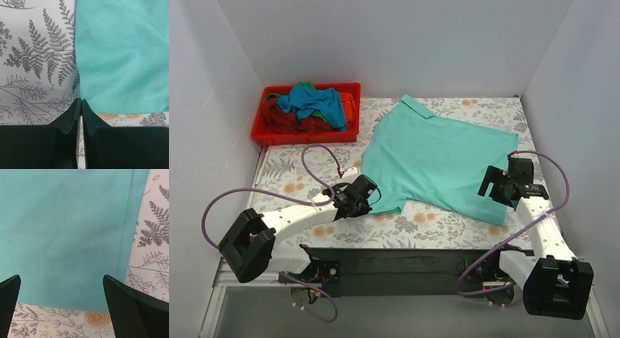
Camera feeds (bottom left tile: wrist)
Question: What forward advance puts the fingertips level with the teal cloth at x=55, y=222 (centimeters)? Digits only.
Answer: 8.2

